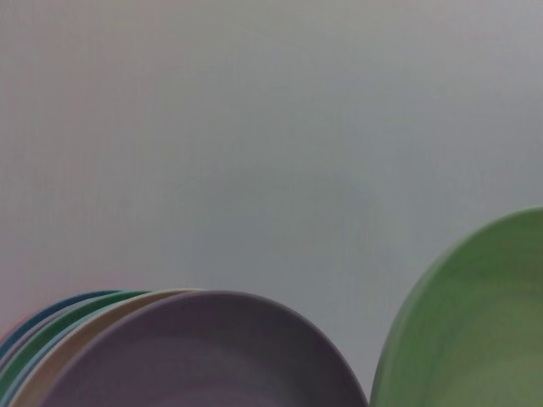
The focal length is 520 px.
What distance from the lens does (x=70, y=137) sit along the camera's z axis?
1.455 ft

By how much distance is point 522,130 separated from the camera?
1.814 ft

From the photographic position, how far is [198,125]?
1.553 feet

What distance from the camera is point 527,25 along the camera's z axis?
577 millimetres

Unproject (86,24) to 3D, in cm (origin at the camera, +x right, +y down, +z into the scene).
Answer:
(-15.7, -15.9, 45.7)

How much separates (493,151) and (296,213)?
22.6cm

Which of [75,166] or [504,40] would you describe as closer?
[75,166]

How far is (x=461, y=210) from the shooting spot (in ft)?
1.706

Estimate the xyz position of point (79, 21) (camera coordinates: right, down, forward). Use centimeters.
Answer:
(-16.2, -16.1, 45.4)

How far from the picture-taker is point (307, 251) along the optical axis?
18.57 inches

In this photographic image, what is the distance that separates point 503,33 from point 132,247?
0.451 metres

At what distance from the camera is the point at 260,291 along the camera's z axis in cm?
45.6

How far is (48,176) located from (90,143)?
1.74 inches

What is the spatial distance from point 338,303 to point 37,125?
11.83 inches

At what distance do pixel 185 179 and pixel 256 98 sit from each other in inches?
4.12

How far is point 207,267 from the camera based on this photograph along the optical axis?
0.450 m

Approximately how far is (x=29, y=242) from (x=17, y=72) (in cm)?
14.1

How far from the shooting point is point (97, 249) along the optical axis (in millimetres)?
437

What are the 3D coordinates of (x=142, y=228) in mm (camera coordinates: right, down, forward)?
(-107, 20, 448)

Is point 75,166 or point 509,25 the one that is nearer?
point 75,166
